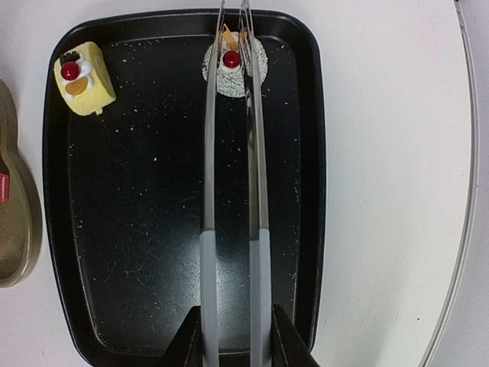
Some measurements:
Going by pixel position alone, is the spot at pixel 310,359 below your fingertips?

Yes

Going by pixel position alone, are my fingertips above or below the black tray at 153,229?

Below

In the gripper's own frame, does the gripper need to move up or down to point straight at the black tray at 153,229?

Down

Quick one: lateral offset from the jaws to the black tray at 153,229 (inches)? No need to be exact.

Left by 3 in

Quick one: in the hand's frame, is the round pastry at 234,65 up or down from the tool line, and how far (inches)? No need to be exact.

Up by 3 in

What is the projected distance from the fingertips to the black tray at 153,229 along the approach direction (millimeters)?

About 119 mm

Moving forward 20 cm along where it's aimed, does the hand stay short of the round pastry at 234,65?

No

